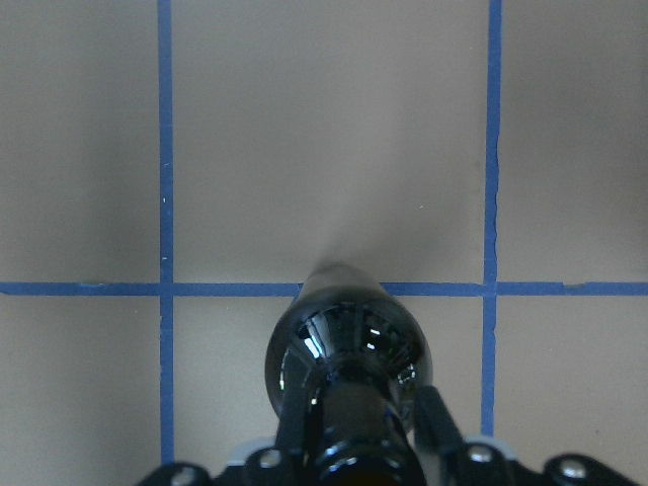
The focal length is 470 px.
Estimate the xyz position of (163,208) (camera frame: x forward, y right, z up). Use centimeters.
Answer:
(35.0, -12.4, 2.4)

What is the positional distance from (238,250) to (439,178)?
6.28 inches

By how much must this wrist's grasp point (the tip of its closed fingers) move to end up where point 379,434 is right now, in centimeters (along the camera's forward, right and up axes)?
(-3.9, 0.2, 1.0)

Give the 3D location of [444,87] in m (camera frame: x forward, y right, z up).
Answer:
(0.345, 0.085, 0.113)

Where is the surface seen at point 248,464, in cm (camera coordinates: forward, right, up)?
(11.0, -1.9, -5.3)

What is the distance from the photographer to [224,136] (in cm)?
34.8

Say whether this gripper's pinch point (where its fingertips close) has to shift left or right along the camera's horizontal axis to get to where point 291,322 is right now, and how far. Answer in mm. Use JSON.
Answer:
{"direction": "left", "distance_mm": 28}

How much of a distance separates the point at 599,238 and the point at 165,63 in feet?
1.143

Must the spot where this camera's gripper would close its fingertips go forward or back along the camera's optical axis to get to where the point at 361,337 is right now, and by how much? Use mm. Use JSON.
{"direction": "forward", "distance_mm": 29}

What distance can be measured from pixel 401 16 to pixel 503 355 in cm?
26.3

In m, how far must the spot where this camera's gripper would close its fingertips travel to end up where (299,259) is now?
0.199

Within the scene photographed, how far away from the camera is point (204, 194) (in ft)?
1.146

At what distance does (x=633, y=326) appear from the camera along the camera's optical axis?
0.350m

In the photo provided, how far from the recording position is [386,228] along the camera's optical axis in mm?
349

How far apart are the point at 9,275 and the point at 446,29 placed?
37.5cm

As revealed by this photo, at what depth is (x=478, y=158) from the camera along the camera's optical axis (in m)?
0.347

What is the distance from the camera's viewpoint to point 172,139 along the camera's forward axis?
1.142 ft

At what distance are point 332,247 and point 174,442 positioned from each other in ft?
0.628

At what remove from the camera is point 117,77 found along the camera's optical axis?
347 mm

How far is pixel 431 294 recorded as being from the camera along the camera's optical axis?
1.148 ft

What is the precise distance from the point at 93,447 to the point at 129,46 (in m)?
0.304

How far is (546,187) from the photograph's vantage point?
13.67 inches
